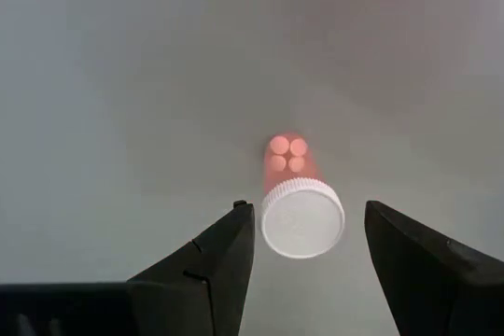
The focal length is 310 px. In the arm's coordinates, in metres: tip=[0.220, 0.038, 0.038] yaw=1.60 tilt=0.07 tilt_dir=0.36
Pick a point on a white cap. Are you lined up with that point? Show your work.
White cap: pixel (301, 221)
Going straight down, the gripper lands at: (318, 220)
Offset right in the image ≈ -0.007 m
Offset up in the image ≈ 0.008 m
Image right, in the arm's axes = (cos(yaw), sin(yaw)) = (cos(1.60), sin(1.60)) = (-0.029, 1.000)
Image up, in the arm's axes = (-sin(yaw), cos(yaw)) = (-1.000, -0.029)
Move = offset right × image right + offset up × image up = -0.007 × (-0.029, 1.000) + 0.008 × (-1.000, -0.029) = (-0.008, -0.007) m
Goal = tip + move = (0.220, 0.038) + (-0.008, -0.007) = (0.212, 0.031) m
Distance to move = √((-0.008)² + (-0.007)²) = 0.011 m
Lined up (within 0.02 m)? 0.011 < 0.02, so yes
